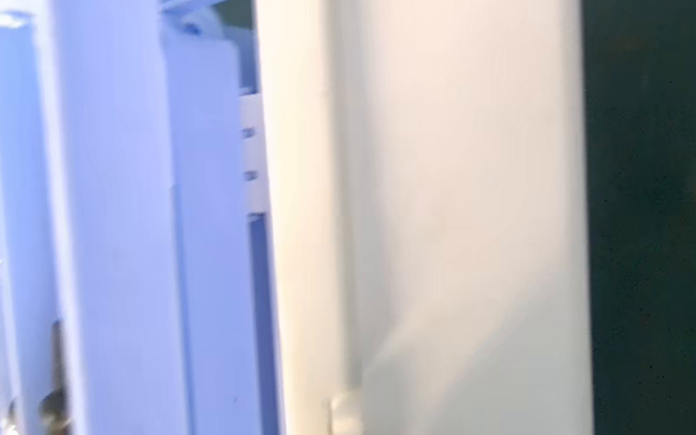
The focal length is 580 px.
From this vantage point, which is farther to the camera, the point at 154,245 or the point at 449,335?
the point at 154,245

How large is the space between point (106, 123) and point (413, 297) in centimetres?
7.3

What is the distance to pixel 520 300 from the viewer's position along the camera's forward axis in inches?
4.36

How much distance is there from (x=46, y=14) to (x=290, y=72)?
0.194ft

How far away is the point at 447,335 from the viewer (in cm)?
10.5

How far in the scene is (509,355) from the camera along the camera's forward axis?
110 mm

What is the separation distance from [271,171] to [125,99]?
52mm

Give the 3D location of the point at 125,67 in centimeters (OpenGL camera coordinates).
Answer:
(-4.6, 3.0, -12.6)

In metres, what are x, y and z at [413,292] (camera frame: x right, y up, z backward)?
(0.012, -0.012, -0.102)

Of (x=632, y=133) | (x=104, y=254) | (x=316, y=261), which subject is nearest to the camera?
(x=316, y=261)

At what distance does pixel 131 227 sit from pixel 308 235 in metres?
0.057

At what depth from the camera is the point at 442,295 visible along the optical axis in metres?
0.104

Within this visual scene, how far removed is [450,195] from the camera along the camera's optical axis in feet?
0.341

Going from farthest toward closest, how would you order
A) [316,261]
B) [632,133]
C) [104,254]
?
[632,133] > [104,254] > [316,261]

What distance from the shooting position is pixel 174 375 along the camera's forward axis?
0.135 meters

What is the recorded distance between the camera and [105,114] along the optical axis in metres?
0.124

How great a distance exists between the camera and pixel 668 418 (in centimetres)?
17.6

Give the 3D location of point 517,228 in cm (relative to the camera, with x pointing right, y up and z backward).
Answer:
(3.3, -0.2, -11.0)

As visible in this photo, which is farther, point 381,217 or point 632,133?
point 632,133

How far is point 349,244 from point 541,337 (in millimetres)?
46

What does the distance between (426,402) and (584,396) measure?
0.040 metres

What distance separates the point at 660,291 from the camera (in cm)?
17.5
